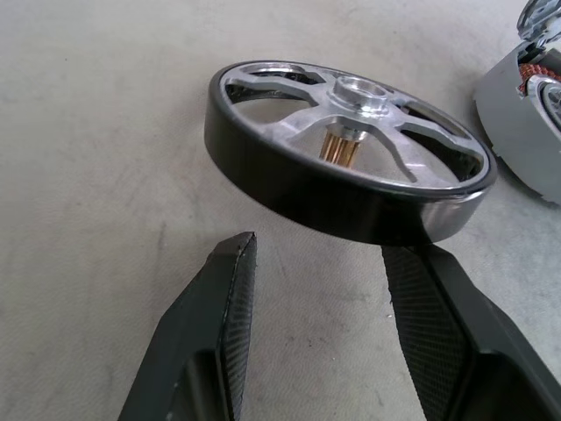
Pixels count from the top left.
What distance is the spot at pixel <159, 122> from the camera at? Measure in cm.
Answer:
11.7 centimetres
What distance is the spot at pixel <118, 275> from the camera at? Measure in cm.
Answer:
9.1 centimetres
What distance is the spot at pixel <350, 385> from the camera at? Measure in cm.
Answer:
9.7 centimetres
